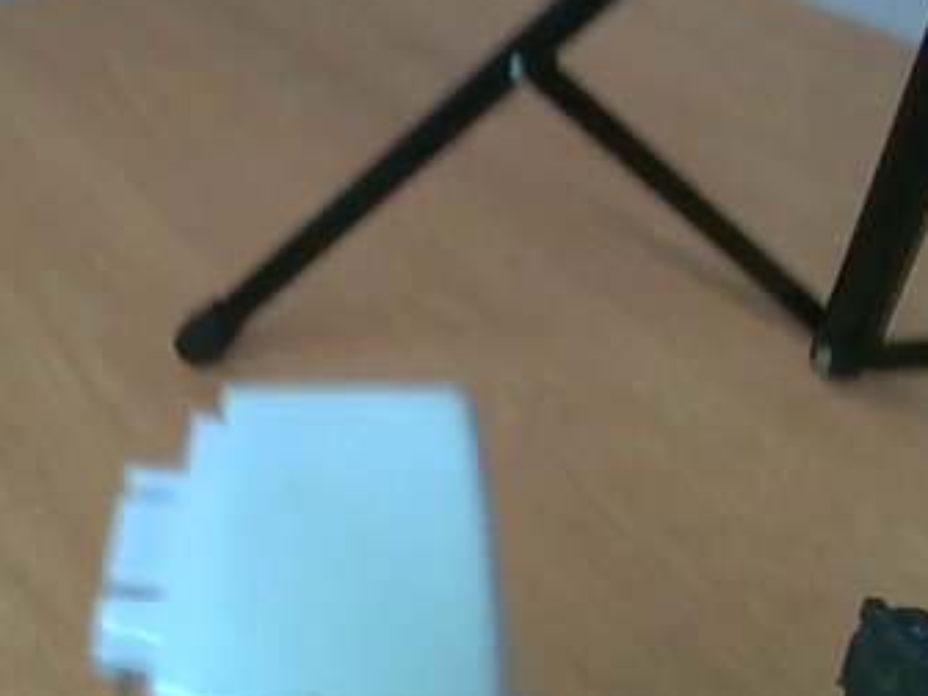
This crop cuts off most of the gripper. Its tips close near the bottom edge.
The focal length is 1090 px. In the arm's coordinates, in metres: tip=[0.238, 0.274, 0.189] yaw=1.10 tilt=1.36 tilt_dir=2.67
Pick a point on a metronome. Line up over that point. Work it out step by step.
Metronome: at (324, 653)
Going straight down, the gripper lands at: (344, 669)
Gap right in the image: about -0.001 m
Gap up in the image: about -0.006 m
Image right, in the arm's axes = (cos(yaw), sin(yaw)) = (cos(1.10), sin(1.10)) = (0.454, 0.891)
Image up, in the arm's axes = (-sin(yaw), cos(yaw)) = (-0.891, 0.454)
Move = gap right * image right + gap up * image up = -0.001 * (0.454, 0.891) + (-0.006) * (-0.891, 0.454) = (0.005, -0.004) m
Target = tip + move = (0.238, 0.274) + (0.005, -0.004) = (0.243, 0.270) m
Distance to move = sqrt(0.005^2 + (-0.004)^2) = 0.006 m
Already lined up (within 0.02 m)? 0.006 < 0.02, so yes
